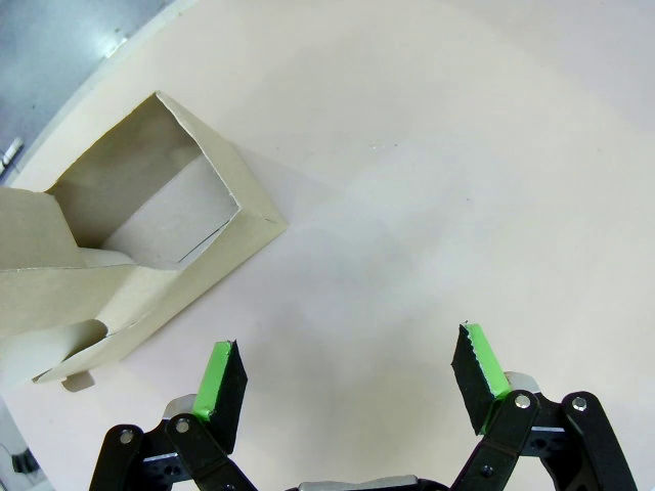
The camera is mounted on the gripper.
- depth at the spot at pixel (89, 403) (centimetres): 26.1
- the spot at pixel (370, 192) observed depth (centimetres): 23.9
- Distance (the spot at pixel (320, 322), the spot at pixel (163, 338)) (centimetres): 12.0
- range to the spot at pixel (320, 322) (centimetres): 23.9
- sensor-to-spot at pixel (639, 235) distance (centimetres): 21.0
